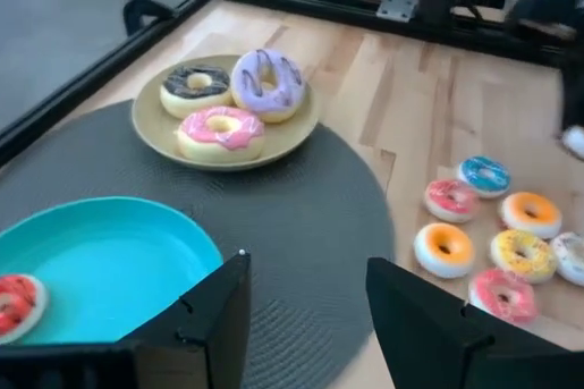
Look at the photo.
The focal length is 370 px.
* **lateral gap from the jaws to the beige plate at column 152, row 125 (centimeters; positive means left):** 14.7
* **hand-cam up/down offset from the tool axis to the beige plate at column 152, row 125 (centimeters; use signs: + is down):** -0.5
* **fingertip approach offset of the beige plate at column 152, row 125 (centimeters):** 29.5
